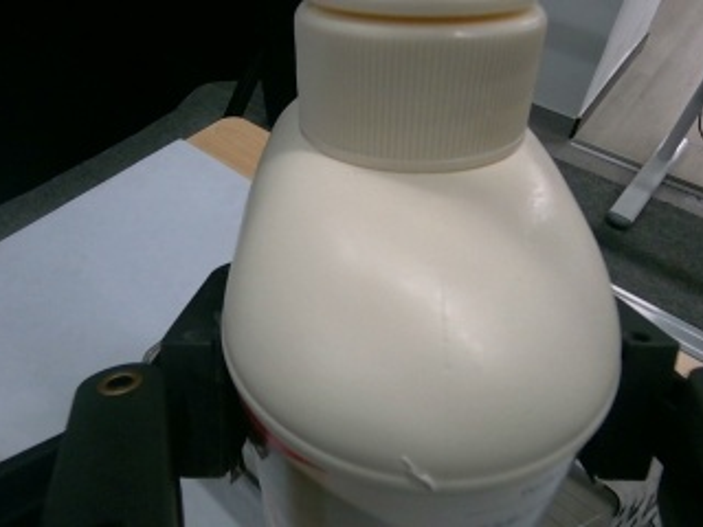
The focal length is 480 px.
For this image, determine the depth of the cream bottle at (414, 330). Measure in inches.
2.3in.
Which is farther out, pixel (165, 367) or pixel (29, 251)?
Pixel (29, 251).
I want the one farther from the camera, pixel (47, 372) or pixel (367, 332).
Pixel (47, 372).
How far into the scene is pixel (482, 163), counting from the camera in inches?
2.7in.
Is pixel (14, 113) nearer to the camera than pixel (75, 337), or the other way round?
Pixel (75, 337).
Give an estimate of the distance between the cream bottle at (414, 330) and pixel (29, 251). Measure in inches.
18.9in.
